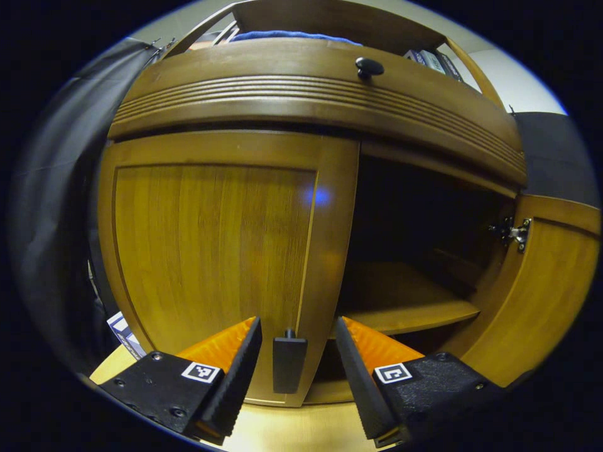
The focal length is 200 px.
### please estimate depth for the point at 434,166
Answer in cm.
~14.9 cm

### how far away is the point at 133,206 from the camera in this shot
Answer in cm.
~15.0 cm

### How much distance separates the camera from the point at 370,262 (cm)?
~44.8 cm

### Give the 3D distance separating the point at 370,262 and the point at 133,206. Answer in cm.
~46.3 cm

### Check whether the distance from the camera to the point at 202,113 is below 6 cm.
No

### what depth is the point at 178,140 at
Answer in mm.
~135 mm

